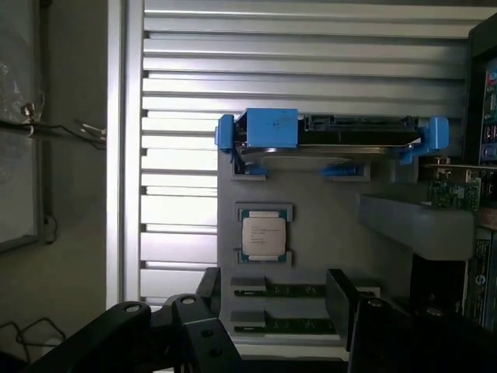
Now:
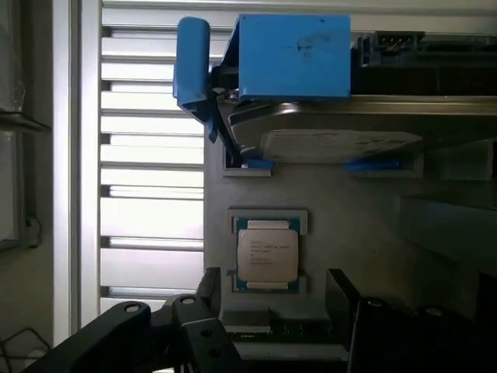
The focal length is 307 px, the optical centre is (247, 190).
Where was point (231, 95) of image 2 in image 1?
[242, 144]
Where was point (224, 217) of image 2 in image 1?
[232, 209]
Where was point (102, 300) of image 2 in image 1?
[141, 271]
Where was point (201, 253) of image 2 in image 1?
[215, 236]
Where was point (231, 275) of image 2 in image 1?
[237, 251]
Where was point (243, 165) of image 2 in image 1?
[246, 172]
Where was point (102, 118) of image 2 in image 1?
[143, 137]
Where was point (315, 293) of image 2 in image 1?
[299, 264]
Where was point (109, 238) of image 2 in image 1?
[146, 225]
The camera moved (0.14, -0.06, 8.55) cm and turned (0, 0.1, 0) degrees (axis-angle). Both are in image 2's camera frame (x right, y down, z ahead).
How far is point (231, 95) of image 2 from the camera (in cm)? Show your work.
Same point in image 1: (242, 144)
Lens distortion: small
With the camera's turn undone = (242, 144) rotated by (0, -0.1, 0) degrees = (241, 144)
Parallax in y = 144 - 95 = 49 px
Pixels from centre = 144 - 190 = -46 px
Depth = (focal length * move down - pixels from centre * move ahead) / parallax = (307 * (-0.06) - (-46) * 8.55) / 49 = (-18.42 - (-393.3)) / 49 = 374.88 / 49 = 7.7 cm
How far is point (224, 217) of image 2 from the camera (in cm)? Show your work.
Same point in image 1: (232, 209)
Lens distortion: small
With the camera's turn undone = (232, 209) rotated by (0, -0.1, 0) degrees = (231, 209)
Parallax in y = 209 - 217 = -8 px, too small to triangulate
Depth by eye ≈ 22.6 cm
